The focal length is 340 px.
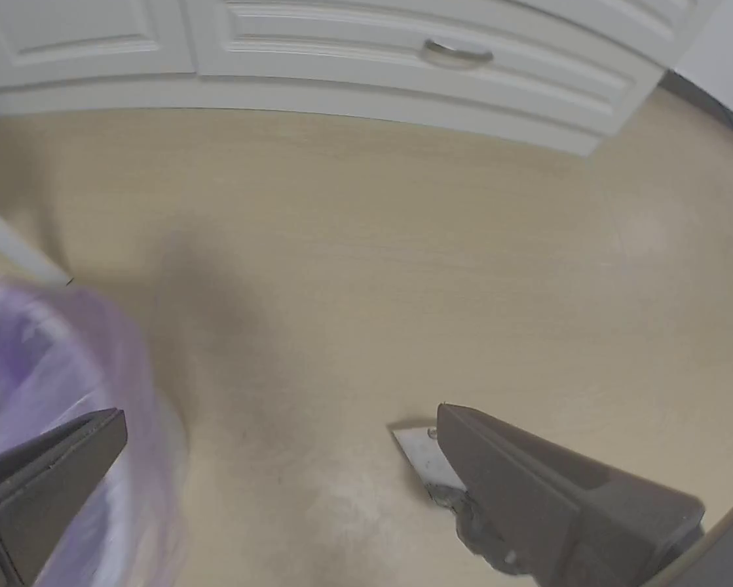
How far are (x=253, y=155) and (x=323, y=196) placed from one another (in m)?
0.135

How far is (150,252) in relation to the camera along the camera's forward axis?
39.5 centimetres

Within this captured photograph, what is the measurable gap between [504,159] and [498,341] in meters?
0.344

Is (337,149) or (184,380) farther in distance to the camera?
(337,149)

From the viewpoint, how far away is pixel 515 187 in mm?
587

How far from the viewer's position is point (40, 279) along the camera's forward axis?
0.294 meters

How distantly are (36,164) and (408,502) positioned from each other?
0.777 meters

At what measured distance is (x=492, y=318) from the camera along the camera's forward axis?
48.6 cm

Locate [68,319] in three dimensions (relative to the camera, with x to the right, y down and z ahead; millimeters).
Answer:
(-164, 21, 144)

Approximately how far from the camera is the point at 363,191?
19.97 inches

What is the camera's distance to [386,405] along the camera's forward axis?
41.2cm

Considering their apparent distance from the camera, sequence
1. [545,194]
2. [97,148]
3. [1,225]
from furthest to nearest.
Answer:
1. [545,194]
2. [97,148]
3. [1,225]

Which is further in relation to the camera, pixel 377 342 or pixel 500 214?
pixel 500 214

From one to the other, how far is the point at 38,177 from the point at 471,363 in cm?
74.3

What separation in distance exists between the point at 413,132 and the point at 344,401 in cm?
46.1

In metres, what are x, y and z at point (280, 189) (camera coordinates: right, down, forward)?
(-0.124, -0.153, 0.476)

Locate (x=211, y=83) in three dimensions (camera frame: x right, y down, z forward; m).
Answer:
(-0.239, -0.343, 0.448)

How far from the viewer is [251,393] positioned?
378 mm

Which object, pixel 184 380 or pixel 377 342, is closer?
pixel 184 380

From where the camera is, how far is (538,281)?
20.76 inches

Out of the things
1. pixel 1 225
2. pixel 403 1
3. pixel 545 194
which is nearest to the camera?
pixel 1 225

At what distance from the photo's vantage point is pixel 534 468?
0.069 metres

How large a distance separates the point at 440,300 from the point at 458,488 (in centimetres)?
23.5
